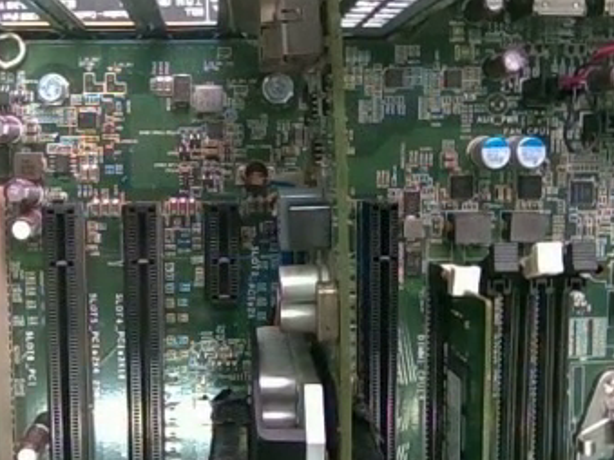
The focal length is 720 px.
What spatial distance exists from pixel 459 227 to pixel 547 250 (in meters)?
0.02

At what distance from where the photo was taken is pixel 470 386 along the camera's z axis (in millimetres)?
181

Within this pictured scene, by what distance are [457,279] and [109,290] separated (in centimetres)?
8.9

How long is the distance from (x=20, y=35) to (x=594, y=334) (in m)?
0.17

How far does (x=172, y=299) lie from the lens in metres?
0.19

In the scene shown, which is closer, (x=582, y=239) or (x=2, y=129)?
(x=2, y=129)

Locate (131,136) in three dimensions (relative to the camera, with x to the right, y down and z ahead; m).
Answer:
(-0.046, -0.024, 0.182)

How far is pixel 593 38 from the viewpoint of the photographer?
193 mm

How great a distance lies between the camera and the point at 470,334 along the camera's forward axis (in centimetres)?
17.9

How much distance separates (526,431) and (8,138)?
16.0cm

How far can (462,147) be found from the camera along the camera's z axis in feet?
0.64

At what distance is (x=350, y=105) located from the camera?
18.9 cm

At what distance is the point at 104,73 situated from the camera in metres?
0.18

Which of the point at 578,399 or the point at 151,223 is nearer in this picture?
the point at 151,223

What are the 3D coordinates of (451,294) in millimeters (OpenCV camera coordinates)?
(35, 16, 179)

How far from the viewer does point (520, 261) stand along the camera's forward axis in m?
0.18

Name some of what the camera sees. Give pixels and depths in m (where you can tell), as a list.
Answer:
- motherboard (125, 120): 0.182 m
- gpu (303, 430)
